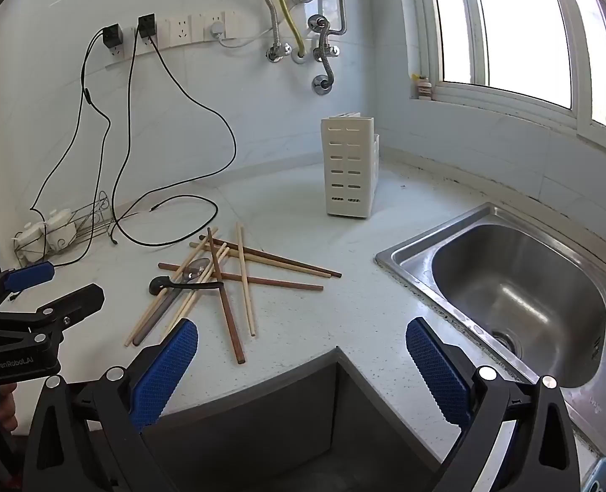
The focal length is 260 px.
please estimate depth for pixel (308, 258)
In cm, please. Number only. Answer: 34.8
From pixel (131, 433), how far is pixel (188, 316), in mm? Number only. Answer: 244
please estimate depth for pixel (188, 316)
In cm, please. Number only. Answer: 26.7
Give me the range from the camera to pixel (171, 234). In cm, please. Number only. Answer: 44.4
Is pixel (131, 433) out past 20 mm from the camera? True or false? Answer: true
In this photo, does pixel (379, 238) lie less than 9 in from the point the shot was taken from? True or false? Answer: false
